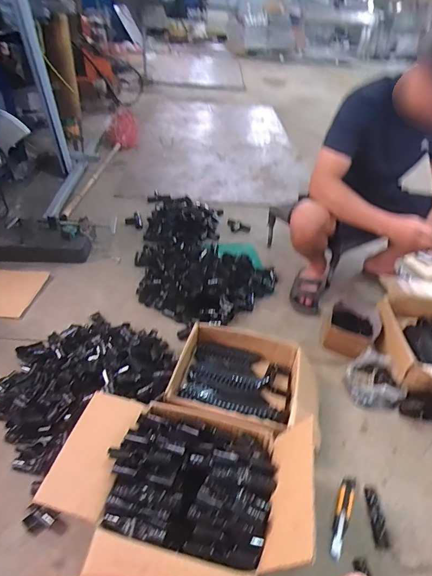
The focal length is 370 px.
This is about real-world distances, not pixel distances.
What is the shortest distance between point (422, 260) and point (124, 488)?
1.563 meters

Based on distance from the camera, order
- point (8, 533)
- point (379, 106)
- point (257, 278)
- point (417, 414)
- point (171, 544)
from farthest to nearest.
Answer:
point (257, 278), point (379, 106), point (417, 414), point (8, 533), point (171, 544)

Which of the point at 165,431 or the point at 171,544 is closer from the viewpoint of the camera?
the point at 171,544

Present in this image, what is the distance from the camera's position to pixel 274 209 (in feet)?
5.590

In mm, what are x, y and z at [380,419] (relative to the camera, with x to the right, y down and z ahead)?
(476, 382, 1073)

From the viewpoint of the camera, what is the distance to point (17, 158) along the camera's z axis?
207.0cm

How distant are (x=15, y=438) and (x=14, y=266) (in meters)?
0.740

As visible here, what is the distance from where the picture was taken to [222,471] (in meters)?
0.734

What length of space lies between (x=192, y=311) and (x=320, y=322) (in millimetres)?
464

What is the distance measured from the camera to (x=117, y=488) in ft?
2.297

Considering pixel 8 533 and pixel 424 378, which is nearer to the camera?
pixel 8 533

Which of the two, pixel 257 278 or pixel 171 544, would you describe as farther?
pixel 257 278

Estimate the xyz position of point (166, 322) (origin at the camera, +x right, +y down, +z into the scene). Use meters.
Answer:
(-0.174, 0.121, 1.281)

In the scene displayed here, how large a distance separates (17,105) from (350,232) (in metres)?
2.193

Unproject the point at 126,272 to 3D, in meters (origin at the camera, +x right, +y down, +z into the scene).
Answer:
(-0.365, -0.063, 1.493)

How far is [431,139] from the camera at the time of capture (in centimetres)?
123.5

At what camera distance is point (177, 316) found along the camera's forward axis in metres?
1.300

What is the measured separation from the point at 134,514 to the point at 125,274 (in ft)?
3.139

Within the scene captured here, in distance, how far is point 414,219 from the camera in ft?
3.474

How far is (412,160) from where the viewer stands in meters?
1.294

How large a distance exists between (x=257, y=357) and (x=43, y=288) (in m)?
0.830

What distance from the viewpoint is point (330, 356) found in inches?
48.07

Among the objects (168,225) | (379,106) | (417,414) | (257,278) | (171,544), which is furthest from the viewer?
(168,225)
